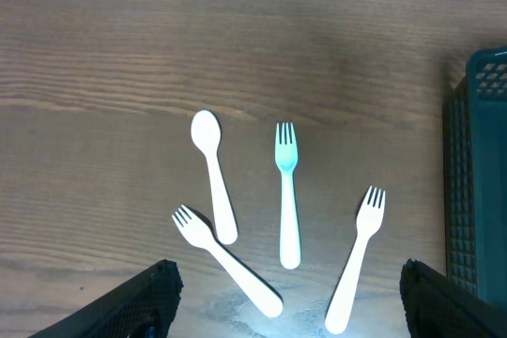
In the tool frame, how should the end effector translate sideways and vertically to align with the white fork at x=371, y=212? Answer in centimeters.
9.2 cm to the right, 11.5 cm down
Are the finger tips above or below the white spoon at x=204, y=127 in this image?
below
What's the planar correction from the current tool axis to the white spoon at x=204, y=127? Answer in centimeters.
9.8 cm to the left, 4.2 cm down
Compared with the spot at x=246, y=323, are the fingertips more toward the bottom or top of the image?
top
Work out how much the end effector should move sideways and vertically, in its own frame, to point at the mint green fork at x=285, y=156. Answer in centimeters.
0.1 cm to the left, 6.7 cm down
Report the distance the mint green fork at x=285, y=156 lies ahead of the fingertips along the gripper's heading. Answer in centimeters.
24.8 cm
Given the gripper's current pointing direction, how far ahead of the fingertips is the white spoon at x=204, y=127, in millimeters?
276 mm
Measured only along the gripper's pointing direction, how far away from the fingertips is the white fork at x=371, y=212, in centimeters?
20.6 cm
